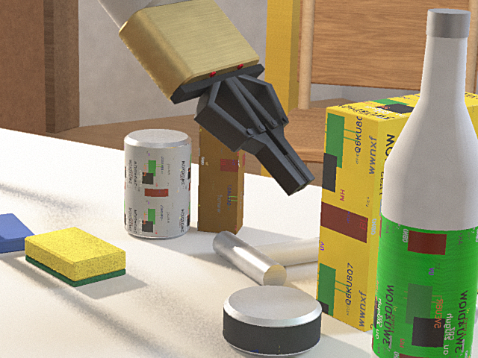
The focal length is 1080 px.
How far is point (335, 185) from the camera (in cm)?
96.0
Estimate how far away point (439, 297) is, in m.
0.781
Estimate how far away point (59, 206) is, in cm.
128.9
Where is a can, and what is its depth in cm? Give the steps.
Position in the image: (157, 183)
Edge pixels: (157, 129), (157, 239)
Apparent size = 239 - 129 = 110 px
Physical size ~ 12.4 cm
Depth = focal length * physical size / apparent size = 1080 * 12.4 / 110 = 121.7 cm
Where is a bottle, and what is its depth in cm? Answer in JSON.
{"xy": [431, 212], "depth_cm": 76.4}
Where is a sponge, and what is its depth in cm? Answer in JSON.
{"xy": [75, 256], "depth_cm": 105.1}
